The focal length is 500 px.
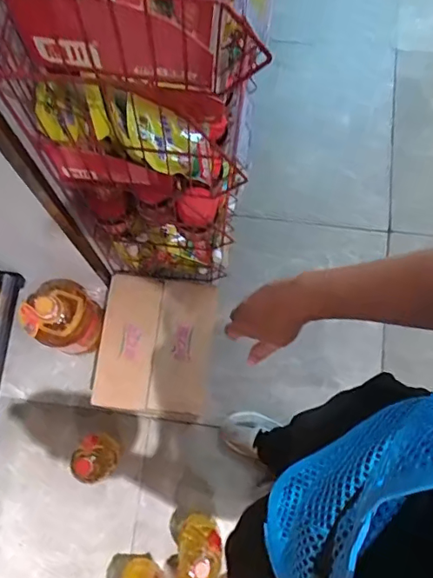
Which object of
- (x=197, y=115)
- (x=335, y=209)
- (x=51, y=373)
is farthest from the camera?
(x=335, y=209)

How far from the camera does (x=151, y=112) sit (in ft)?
2.267

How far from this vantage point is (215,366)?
4.362ft

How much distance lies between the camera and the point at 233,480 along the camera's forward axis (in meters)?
1.332

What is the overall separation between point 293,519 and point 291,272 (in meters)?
1.151

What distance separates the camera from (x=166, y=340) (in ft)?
4.073

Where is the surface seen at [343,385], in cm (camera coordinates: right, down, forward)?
(34.2, 26.2, 138.6)

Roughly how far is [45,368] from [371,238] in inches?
40.25

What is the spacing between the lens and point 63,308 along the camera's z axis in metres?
1.094

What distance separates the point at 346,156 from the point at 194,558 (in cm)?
121.3

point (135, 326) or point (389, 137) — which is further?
point (389, 137)

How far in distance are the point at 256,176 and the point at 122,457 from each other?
891 millimetres

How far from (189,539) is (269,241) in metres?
0.850

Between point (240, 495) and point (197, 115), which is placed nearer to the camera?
point (197, 115)

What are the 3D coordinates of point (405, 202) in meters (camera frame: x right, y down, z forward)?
(0.604, -0.276, 1.667)

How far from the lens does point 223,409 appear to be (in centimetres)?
134.7

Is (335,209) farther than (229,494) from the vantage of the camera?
Yes

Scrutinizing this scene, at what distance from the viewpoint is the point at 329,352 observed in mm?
1385

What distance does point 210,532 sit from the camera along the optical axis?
1152mm

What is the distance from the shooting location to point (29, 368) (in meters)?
1.398

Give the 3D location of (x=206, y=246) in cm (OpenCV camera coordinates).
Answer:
(-2.3, -9.0, 106.4)

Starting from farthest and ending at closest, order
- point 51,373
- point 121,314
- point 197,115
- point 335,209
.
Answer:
point 335,209
point 51,373
point 121,314
point 197,115

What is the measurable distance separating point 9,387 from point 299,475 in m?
1.052
